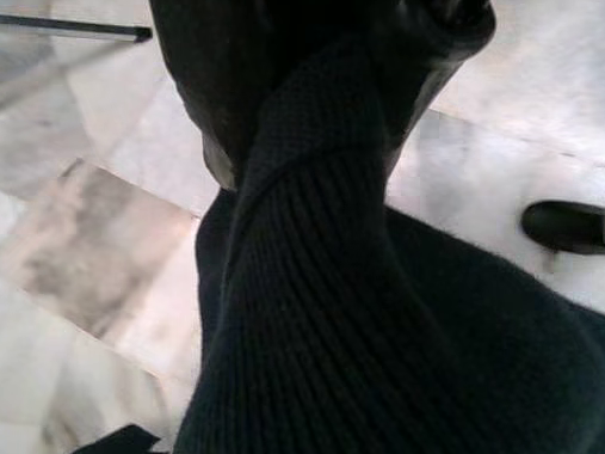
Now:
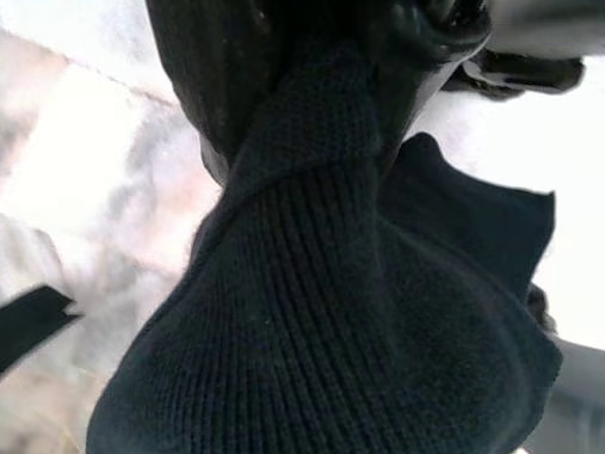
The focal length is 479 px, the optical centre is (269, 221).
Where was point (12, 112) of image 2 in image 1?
[140, 260]
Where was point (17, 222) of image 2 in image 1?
[130, 364]
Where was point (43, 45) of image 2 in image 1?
[174, 203]
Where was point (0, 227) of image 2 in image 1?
[115, 367]
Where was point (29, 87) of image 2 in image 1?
[158, 239]
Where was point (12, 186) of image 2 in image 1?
[131, 328]
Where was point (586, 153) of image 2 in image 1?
out of view
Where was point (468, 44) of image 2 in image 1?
on the gripper
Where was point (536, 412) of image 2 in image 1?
on the gripper
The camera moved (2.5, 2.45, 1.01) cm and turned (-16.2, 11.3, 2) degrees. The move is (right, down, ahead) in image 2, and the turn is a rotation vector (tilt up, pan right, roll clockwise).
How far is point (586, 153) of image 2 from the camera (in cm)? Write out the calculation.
Same point in image 1: out of view, so can't triangulate
Estimated depth ≈ 71.2 cm
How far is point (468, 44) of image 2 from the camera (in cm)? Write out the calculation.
Same point in image 1: it moves with the camera, so can't triangulate
Estimated depth ≈ 6.6 cm
